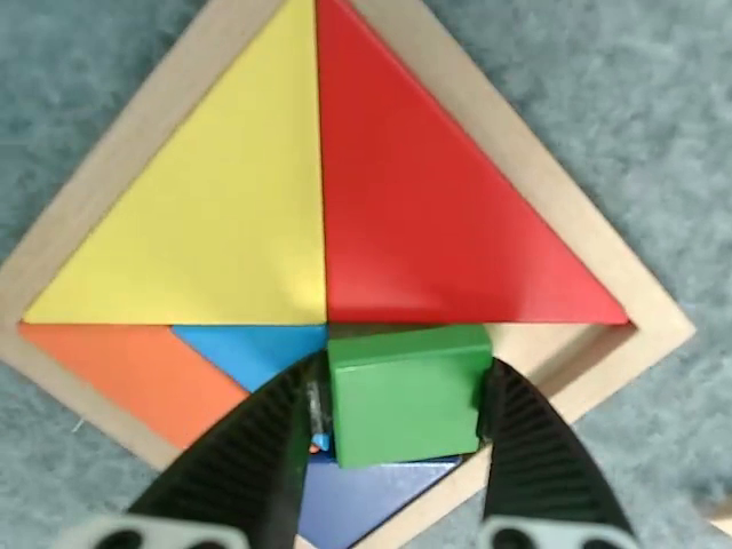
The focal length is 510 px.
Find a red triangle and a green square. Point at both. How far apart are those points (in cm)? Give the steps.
Red triangle: at (432, 239), depth ≈ 10.9 cm
Green square: at (407, 386), depth ≈ 11.0 cm
Gap in the image plane ≈ 3.2 cm
Depth gap = 11.0 - 10.9 = 0.1 cm
Straight-line distance = √(gap in the image plane² + depth gap²) = √(3.2² + 0.1²) = 3.2 cm
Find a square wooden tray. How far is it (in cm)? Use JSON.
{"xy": [578, 365], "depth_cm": 12.5}
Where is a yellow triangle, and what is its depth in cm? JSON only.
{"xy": [212, 239], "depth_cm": 10.9}
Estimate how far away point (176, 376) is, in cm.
12.2
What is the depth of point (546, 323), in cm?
11.7
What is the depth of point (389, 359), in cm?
10.6
